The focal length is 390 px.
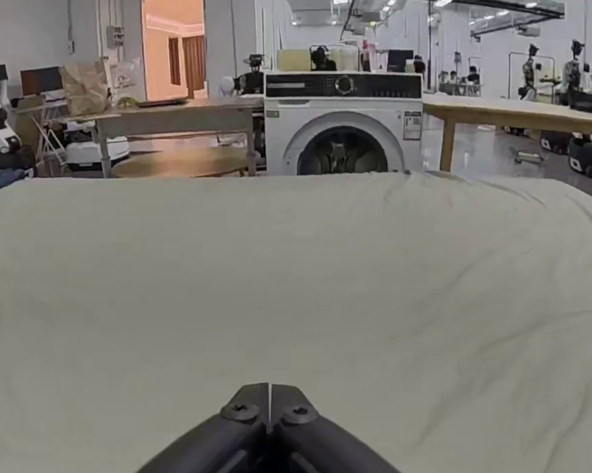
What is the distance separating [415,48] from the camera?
708.6 centimetres

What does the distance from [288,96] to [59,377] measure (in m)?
1.236

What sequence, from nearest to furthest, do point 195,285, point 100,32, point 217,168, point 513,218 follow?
point 195,285 → point 513,218 → point 217,168 → point 100,32

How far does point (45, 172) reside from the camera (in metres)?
3.679

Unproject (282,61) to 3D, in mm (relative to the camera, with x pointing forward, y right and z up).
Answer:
(6896, -221, 3306)

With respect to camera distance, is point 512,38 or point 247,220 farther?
point 512,38

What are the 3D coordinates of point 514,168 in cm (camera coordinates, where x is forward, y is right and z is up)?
(362.8, 227.9, 67.6)

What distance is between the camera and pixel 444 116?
1354 millimetres

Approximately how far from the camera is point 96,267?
1.723ft

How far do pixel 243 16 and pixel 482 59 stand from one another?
473.1 centimetres

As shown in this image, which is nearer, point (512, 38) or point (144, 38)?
point (144, 38)

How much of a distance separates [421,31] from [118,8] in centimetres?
579.5

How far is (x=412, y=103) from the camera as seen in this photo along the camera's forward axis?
4.346 ft

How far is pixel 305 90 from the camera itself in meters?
1.336

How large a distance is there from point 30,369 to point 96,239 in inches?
13.33

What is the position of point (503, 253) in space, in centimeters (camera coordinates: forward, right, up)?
(55.4, 32.3, -2.9)

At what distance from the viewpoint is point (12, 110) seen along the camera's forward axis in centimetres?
382.3

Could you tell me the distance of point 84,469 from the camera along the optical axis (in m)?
0.230

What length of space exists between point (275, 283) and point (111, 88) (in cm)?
158.5

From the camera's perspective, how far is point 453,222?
670 millimetres

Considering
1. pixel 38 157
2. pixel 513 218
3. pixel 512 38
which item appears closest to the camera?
pixel 513 218

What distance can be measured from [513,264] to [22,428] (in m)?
0.624

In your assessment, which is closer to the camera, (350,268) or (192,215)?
(350,268)
